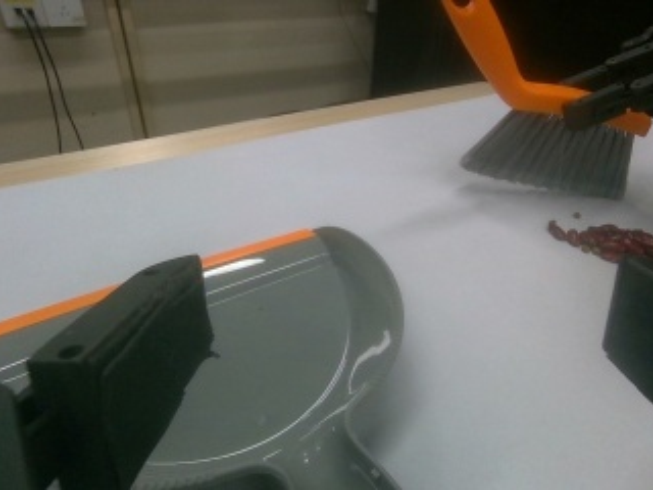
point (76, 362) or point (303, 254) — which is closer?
point (76, 362)

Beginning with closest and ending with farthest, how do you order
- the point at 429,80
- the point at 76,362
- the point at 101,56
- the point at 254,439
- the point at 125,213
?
the point at 76,362, the point at 254,439, the point at 125,213, the point at 101,56, the point at 429,80

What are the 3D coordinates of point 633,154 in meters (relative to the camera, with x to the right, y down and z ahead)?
(0.320, -0.095, 0.435)

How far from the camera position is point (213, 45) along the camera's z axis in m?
1.40

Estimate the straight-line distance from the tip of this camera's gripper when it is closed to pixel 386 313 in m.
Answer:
0.13

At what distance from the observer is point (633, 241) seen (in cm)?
29.6

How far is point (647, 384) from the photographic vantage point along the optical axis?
7.7 centimetres

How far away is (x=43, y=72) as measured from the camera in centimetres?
119.3

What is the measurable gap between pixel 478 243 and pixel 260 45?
1383mm

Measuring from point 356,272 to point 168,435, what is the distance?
12.4 cm

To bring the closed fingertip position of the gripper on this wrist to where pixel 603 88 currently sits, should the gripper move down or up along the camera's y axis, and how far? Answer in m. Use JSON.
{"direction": "up", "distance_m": 0.116}

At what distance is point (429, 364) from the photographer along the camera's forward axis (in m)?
0.21

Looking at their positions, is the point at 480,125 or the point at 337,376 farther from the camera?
the point at 480,125

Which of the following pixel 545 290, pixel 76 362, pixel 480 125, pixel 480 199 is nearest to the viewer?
pixel 76 362

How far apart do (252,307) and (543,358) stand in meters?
0.15

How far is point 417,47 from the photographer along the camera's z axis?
145.4 cm

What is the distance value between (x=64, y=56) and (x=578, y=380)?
139.3 centimetres

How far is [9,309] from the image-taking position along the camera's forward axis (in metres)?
0.24

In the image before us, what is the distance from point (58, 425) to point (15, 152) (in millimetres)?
1449

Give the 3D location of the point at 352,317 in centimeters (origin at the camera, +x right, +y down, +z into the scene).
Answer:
(1.4, 3.8, 23.4)

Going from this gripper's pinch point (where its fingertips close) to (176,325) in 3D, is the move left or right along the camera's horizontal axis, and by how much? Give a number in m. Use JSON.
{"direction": "left", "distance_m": 0.046}

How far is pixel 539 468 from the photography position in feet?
0.55

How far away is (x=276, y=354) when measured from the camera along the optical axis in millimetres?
212

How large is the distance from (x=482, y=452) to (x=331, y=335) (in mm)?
87

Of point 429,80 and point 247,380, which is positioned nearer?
point 247,380

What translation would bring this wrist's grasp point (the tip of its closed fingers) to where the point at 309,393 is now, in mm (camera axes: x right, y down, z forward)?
(-26, 58, 84)

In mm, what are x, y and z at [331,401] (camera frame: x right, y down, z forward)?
(2, 68, 193)
